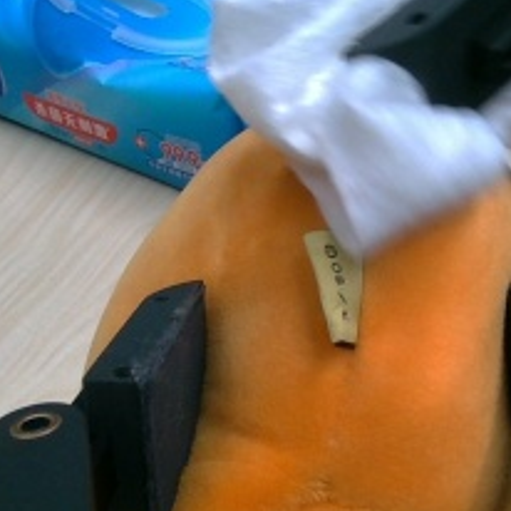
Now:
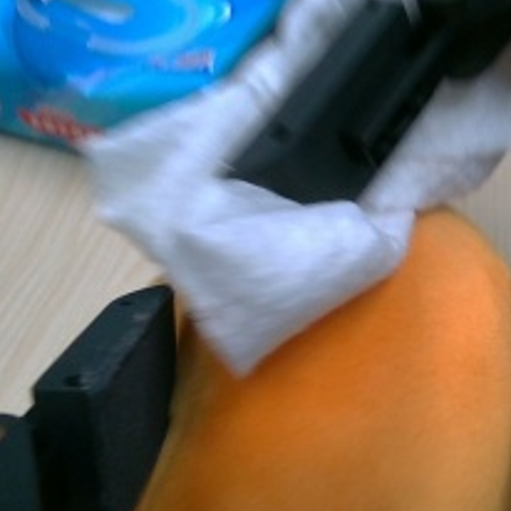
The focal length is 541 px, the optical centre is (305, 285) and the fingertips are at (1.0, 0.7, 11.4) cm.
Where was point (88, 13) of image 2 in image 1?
[116, 4]
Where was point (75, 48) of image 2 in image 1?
[98, 34]
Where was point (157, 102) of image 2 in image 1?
[178, 100]
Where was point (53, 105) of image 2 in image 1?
[63, 91]
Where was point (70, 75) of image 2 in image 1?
[88, 61]
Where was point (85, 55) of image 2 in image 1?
[107, 43]
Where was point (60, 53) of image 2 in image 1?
[81, 37]
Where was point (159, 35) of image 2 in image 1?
[188, 36]
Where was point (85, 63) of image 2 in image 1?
[106, 51]
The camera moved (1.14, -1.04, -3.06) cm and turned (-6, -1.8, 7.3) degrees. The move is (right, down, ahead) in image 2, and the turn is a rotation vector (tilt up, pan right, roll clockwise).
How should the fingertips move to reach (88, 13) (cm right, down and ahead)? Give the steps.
Match in image 1: (116, 4)
Lens distortion: small
With the camera's turn undone = (116, 4) rotated by (6, 1.8, -7.3) degrees = (85, -41)
Parallax in y = -41 - 13 = -54 px
Pixels from centre = -41 - 285 = -326 px
Depth = (focal length * move down - pixels from centre * move ahead) / parallax = (541 * (-1.04) - (-326) * (-3.06)) / (-54) = (-562.64 - 997.56) / (-54) = -1560.2 / (-54) = 28.9 cm
Right of the camera ~ -11.7 cm
Down from the camera ~ -14.7 cm
Offset = (right, down, depth) - fingertips = (-11.7, -14.7, 28.9) - (1.0, 0.7, 11.4) = (-12.7, -15.4, 17.5) cm
Between the fingers? no
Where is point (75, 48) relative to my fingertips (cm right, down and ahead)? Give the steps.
Match in image 1: (98, 34)
Lens distortion: small
With the camera's turn undone = (98, 34) rotated by (6, 1.8, -7.3) degrees = (72, -5)
Parallax in y = -5 - 48 = -53 px
Pixels from centre = -5 - 285 = -290 px
Depth = (focal length * move down - pixels from centre * move ahead) / parallax = (541 * (-1.04) - (-290) * (-3.06)) / (-53) = (-562.64 - 887.4) / (-53) = -1450.04 / (-53) = 27.4 cm
Right of the camera ~ -11.7 cm
Down from the camera ~ -12.2 cm
Offset = (right, down, depth) - fingertips = (-11.7, -12.2, 27.4) - (1.0, 0.7, 11.4) = (-12.7, -12.9, 16.0) cm
Between the fingers? no
